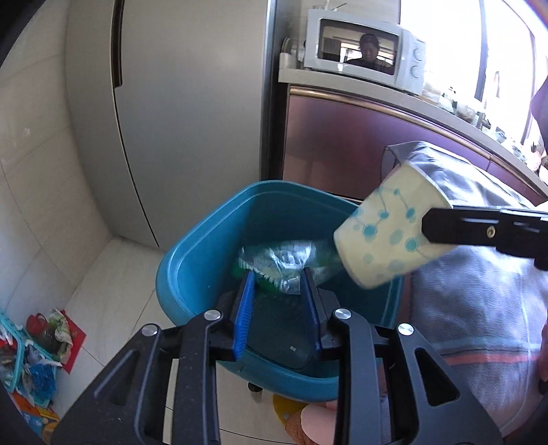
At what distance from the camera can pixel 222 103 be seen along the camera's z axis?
453 mm

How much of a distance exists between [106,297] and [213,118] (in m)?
0.986

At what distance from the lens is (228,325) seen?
0.239 feet

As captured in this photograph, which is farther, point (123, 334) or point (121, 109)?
point (123, 334)

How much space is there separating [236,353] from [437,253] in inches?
4.73

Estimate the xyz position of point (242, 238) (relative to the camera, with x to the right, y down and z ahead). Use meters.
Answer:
(-0.044, 0.021, 0.272)

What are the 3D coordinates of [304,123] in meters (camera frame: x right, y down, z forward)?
(0.080, -0.277, 0.538)

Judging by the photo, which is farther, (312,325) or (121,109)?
(121,109)

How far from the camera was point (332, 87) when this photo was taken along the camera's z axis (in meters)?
0.448

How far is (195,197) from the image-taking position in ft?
2.220

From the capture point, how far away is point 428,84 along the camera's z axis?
0.553m

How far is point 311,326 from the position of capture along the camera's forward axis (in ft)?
0.256

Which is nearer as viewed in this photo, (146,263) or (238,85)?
(238,85)

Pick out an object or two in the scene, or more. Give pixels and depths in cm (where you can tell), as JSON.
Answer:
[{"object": "grey refrigerator", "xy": [192, 102], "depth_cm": 45.9}, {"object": "teal plastic bin", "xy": [192, 253], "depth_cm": 19.5}, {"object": "crumpled clear plastic bottle", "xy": [284, 259]}, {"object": "grey striped cloth", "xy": [480, 291]}, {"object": "white microwave", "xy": [370, 55], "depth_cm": 49.3}]

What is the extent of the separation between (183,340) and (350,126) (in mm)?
592

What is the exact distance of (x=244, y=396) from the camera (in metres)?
0.551

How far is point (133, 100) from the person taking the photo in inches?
18.21

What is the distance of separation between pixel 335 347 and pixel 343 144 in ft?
1.903
